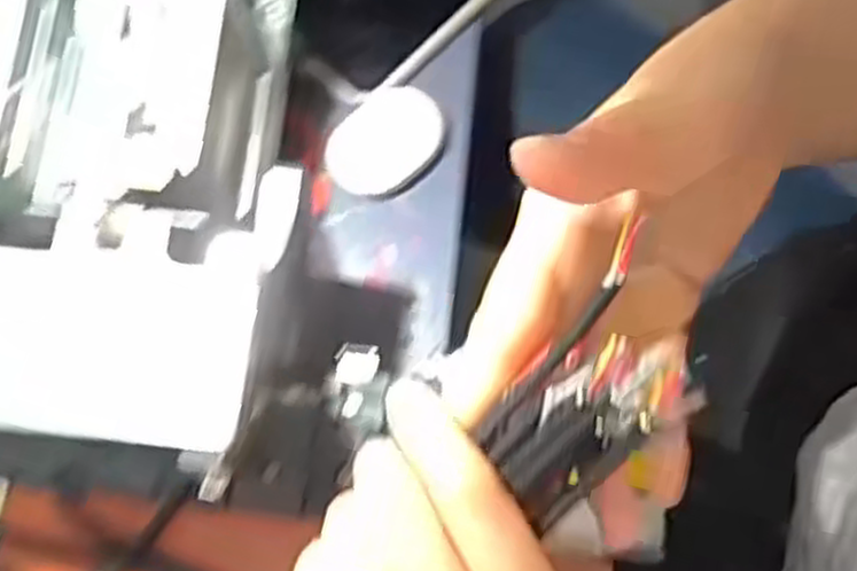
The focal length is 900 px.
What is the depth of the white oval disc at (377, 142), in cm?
46.3
